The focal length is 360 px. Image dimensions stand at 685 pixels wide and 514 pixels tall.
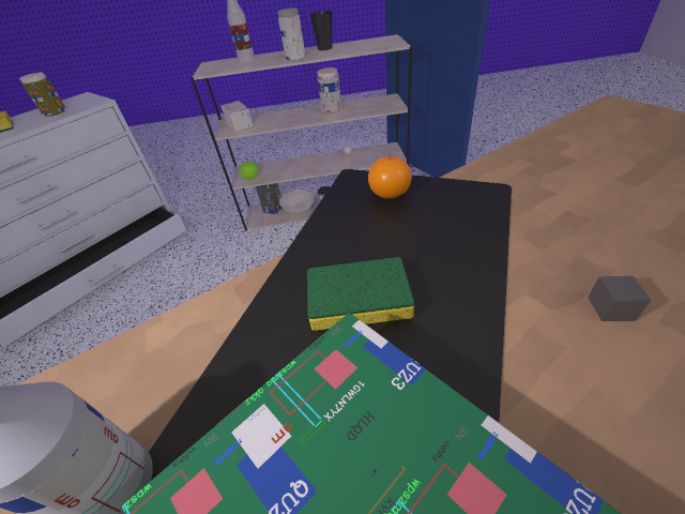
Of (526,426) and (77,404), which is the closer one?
(77,404)

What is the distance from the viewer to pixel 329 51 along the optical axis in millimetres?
1295

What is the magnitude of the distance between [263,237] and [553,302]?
1.36 metres

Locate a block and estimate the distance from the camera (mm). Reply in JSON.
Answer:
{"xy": [619, 299], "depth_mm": 354}

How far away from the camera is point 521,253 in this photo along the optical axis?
0.46m

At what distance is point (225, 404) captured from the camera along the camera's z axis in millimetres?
347

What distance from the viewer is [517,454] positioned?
0.24m

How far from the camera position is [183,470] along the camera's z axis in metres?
0.25

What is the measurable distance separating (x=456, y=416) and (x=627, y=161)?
57.8 centimetres

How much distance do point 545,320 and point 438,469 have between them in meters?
0.23

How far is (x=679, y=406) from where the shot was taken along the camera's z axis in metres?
0.31

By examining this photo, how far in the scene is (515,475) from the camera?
0.23 meters

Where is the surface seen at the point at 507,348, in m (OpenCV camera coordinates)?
(0.168, 0.093, 0.363)

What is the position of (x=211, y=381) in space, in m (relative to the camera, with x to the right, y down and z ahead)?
(-0.134, 0.127, 0.366)

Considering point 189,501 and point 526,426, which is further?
point 526,426

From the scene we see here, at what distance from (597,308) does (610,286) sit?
0.03 metres

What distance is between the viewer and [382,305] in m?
0.38

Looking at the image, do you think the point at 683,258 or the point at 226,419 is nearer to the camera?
the point at 226,419

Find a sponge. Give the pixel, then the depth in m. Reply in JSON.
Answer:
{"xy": [359, 292], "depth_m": 0.398}
